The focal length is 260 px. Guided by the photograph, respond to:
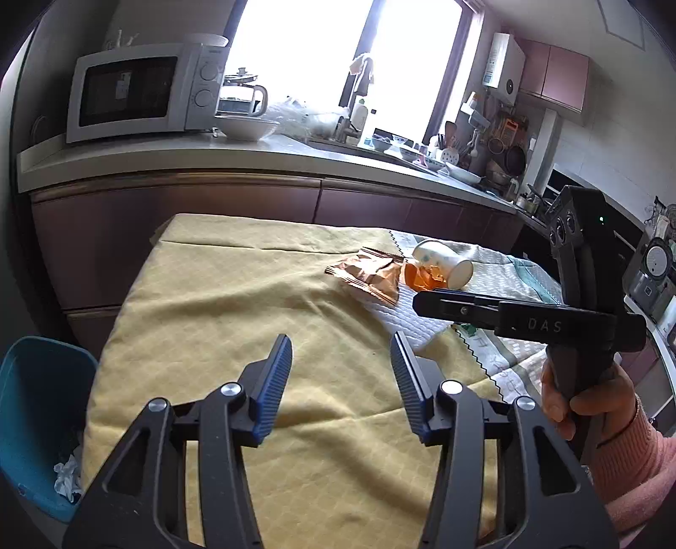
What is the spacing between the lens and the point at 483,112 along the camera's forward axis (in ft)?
4.489

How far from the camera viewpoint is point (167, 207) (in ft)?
1.404

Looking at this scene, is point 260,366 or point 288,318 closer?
point 260,366

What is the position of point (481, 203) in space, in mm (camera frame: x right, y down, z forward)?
(646, -319, 1037)

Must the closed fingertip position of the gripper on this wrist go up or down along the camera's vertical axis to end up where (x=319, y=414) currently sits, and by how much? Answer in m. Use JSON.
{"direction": "down", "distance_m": 0.064}

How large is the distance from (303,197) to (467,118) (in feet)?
4.817

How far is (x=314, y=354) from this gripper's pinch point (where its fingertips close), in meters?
0.089

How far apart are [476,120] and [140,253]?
6.192 ft

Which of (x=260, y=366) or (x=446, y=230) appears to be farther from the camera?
(x=446, y=230)

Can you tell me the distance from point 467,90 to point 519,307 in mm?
1848

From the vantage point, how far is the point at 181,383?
0.148m

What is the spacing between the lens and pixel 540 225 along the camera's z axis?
3.980 feet

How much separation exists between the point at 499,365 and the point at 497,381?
0.094ft

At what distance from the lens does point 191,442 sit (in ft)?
0.381

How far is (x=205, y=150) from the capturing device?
41.1cm

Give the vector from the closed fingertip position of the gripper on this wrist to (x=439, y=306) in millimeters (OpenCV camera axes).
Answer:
(66, -13, 34)

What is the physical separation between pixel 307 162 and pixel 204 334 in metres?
0.465

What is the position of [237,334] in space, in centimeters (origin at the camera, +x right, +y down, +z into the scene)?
(-8.7, 5.1, 20.3)

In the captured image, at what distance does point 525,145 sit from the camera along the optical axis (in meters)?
1.529

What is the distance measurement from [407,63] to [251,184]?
4.480 feet

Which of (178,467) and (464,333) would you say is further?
(464,333)

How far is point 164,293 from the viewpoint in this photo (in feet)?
0.684

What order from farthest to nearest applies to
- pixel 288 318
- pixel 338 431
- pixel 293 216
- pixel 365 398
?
pixel 293 216 > pixel 288 318 > pixel 365 398 > pixel 338 431

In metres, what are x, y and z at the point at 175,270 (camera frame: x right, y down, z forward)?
(-0.177, -0.003, 0.239)

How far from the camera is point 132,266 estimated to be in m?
0.445

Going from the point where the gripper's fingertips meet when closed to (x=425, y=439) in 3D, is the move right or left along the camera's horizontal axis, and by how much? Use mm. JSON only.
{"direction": "right", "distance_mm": 26}

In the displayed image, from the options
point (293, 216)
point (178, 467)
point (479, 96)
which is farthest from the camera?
point (479, 96)
